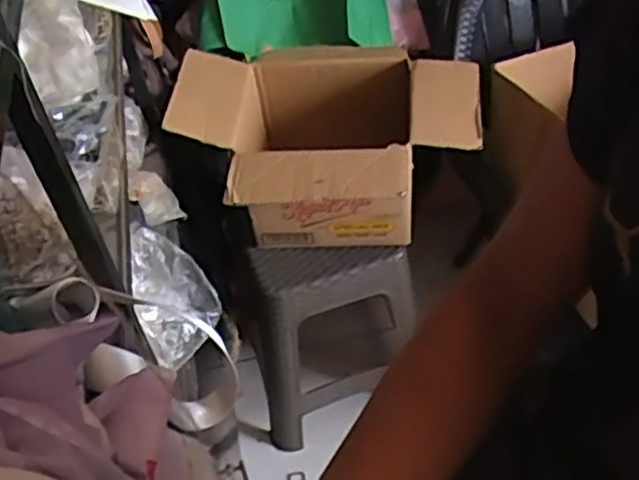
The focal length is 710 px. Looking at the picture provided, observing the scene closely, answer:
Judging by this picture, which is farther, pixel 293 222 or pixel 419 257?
pixel 419 257

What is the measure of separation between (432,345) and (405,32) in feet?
3.936

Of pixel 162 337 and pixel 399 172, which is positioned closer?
pixel 162 337

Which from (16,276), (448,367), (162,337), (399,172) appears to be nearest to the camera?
(448,367)

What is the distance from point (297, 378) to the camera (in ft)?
4.485

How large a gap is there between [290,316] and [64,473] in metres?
0.797

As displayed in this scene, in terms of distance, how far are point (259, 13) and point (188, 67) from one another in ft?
0.989

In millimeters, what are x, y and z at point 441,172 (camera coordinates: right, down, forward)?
(299, -165, 1741)

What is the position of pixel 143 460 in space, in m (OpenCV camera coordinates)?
(-0.121, 0.152, 0.498)

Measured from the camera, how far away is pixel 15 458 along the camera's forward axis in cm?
40.4

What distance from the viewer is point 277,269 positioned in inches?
48.48

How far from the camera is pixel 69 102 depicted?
67.2cm

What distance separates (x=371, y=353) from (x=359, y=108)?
65.6 cm

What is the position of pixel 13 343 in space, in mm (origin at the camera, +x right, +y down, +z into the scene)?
(-174, 59, 413)

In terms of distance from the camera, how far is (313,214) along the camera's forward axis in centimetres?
118.2

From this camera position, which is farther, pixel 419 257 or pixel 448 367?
pixel 419 257

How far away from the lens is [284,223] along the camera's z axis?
1.206 metres

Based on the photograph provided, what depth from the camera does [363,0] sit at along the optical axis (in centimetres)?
142.7

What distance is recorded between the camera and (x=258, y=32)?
138.6 cm

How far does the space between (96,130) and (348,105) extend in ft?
2.245

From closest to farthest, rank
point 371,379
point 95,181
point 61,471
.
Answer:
point 61,471, point 95,181, point 371,379

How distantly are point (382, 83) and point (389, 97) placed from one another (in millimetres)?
34

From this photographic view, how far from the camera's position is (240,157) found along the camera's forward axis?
1090 millimetres
